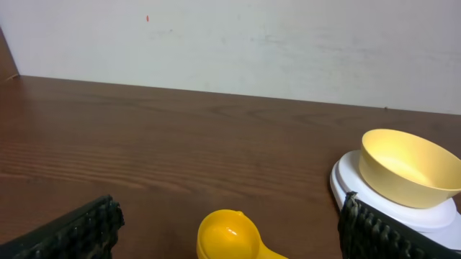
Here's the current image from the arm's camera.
Prompt: how much to nudge the hand left or right for the bowl located at (410, 170)
Use cm.
Response: right by 25.1 centimetres

Prompt: how far sideways is the bright yellow scoop located at (229, 240) from the tool tip
Use cm.
Response: left by 0.3 centimetres

Prompt: What distance is the scale located at (436, 220) from the robot's fingertips? Use cm.
Response: 30.1 centimetres

Prompt: Looking down the gripper's axis, how far ahead of the tips is the bright yellow scoop located at (229, 240)? Use cm.
Response: 10.1 centimetres

